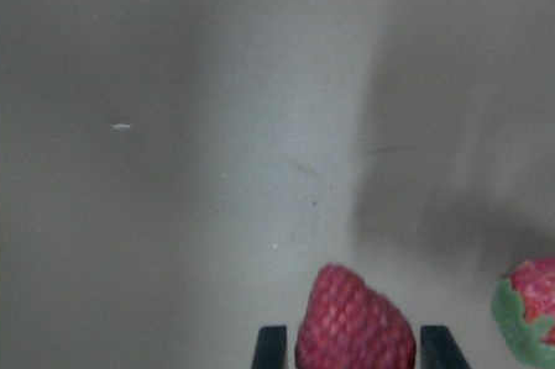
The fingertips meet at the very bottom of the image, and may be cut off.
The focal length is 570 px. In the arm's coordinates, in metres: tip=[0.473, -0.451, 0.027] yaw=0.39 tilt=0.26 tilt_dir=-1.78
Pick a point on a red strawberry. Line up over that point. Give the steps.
Red strawberry: at (355, 341)
Spot straight below the gripper: (353, 361)
Gap right in the image ≈ 0.002 m
Gap up in the image ≈ 0.021 m
Image right, in the arm's axes = (cos(yaw), sin(yaw)) = (cos(0.39), sin(0.39)) = (0.925, 0.380)
Image up, in the arm's axes = (-sin(yaw), cos(yaw)) = (-0.380, 0.925)
Move = gap right × image right + gap up × image up = 0.002 × (0.925, 0.380) + 0.021 × (-0.380, 0.925) = (-0.006, 0.020) m
New position = tip + move = (0.473, -0.451) + (-0.006, 0.020) = (0.467, -0.431) m
Distance to move = √((-0.006)² + 0.020²) = 0.021 m
Lined up to begin with (within 0.02 m)? 0.021 ≥ 0.02, so no
